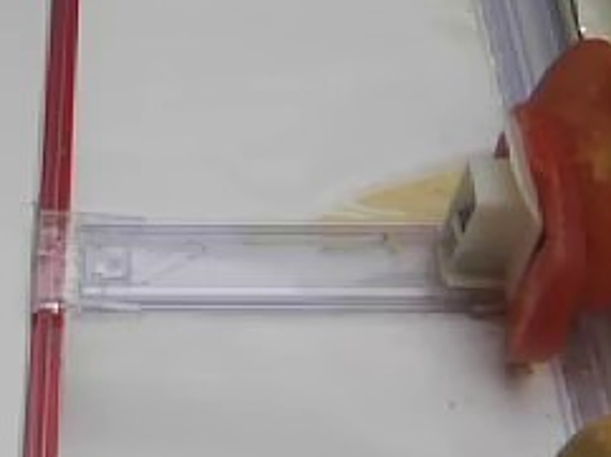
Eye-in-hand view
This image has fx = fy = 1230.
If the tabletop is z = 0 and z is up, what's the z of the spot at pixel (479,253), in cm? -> 2.3 centimeters
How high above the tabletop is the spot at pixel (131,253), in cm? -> 0.0 centimeters
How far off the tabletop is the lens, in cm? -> 32.5 centimeters
